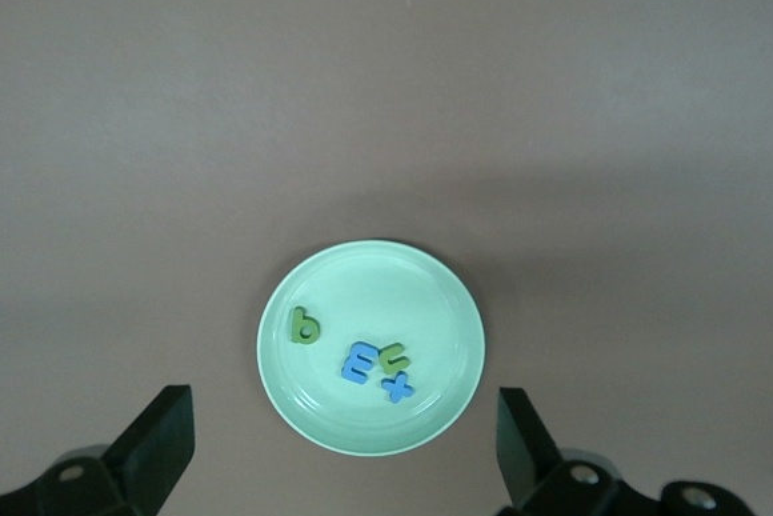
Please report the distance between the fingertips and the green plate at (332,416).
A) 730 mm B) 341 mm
B
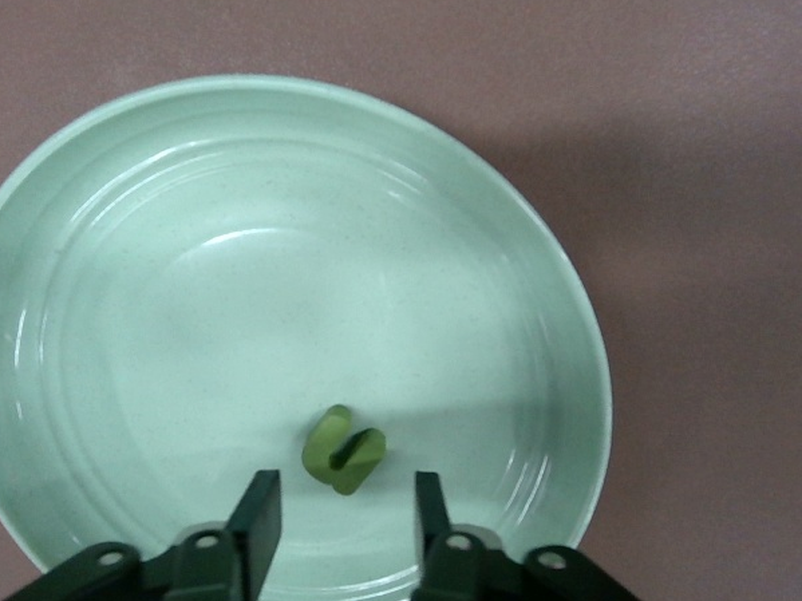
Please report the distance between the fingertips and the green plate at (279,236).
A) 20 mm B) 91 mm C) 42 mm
B
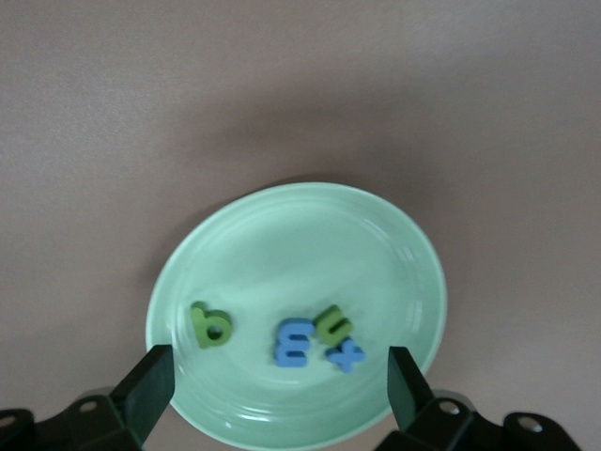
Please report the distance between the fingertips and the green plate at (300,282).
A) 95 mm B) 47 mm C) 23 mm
A
